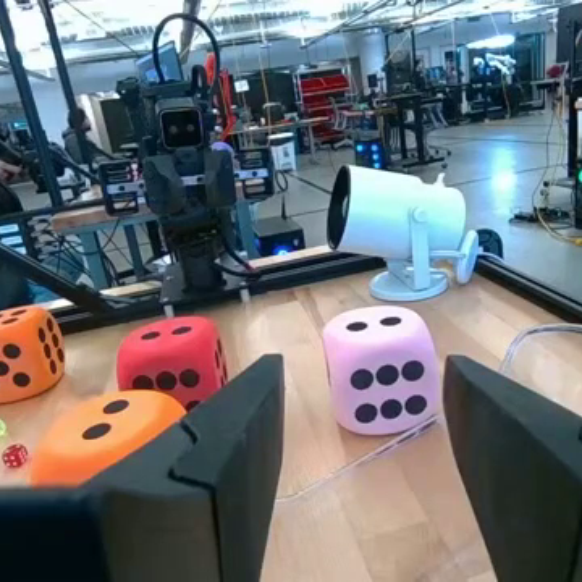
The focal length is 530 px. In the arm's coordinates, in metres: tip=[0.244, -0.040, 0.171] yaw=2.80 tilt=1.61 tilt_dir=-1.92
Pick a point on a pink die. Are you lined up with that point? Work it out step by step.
Pink die: pixel (379, 371)
Spot straight below the gripper: below the picture
Offset right in the picture ≈ 0.011 m
Offset up in the picture ≈ 0.249 m
Picture right, in the arm's axes = (cos(yaw), sin(yaw)) = (cos(2.80), sin(2.80)) = (-0.942, 0.335)
Picture up, in the arm's axes = (-sin(yaw), cos(yaw)) = (-0.335, -0.942)
Move = offset right × picture right + offset up × picture up = 0.011 × (-0.942, 0.335) + 0.249 × (-0.335, -0.942) = (-0.094, -0.231) m
Target = tip + move = (0.244, -0.040) + (-0.094, -0.231) = (0.150, -0.271) m
Distance to move = √((-0.094)² + (-0.231)²) = 0.249 m
Lined up (within 0.02 m)? 0.249 ≥ 0.02, so no
